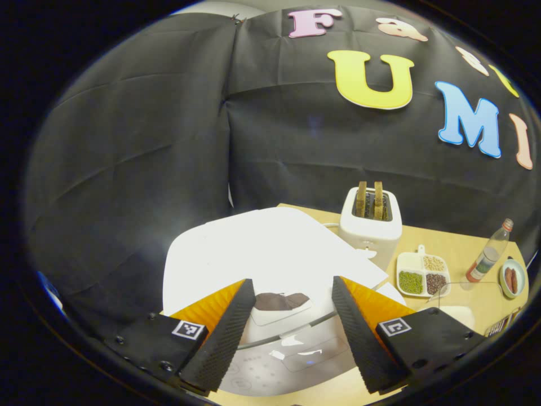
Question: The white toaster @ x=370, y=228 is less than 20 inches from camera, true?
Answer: yep

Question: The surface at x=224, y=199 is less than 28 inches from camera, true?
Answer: nope

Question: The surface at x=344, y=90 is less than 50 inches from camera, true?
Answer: yep

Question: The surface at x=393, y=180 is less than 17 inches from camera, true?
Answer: nope

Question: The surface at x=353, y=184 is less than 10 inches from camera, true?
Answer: nope

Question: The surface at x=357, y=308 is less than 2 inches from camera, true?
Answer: nope

